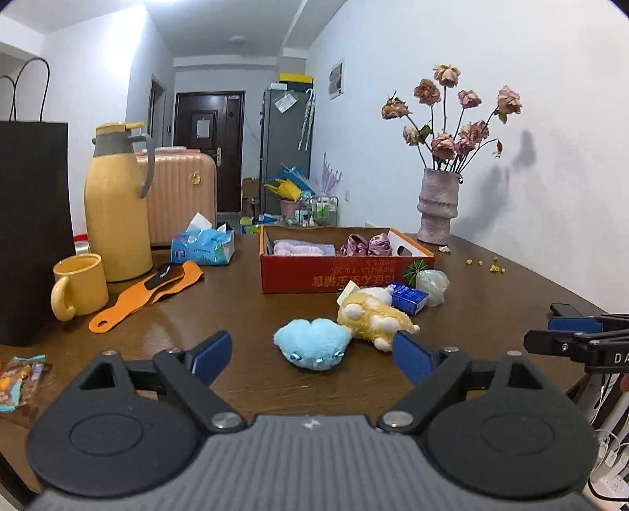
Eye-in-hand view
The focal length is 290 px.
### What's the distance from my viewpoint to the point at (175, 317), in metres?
0.398 metres

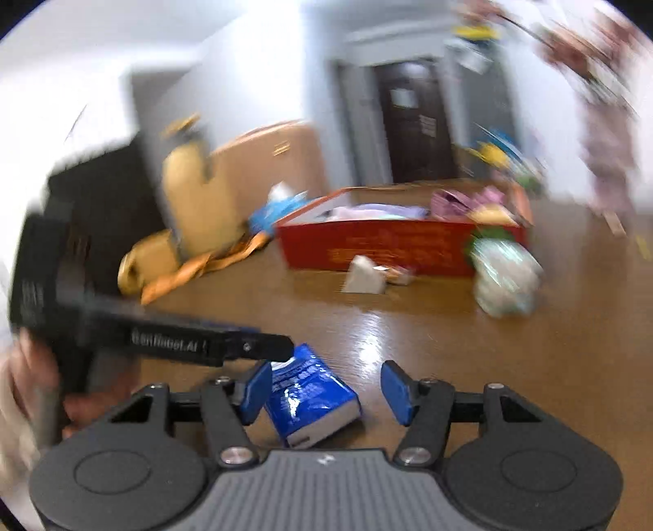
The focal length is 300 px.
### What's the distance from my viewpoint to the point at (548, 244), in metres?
0.339 metres

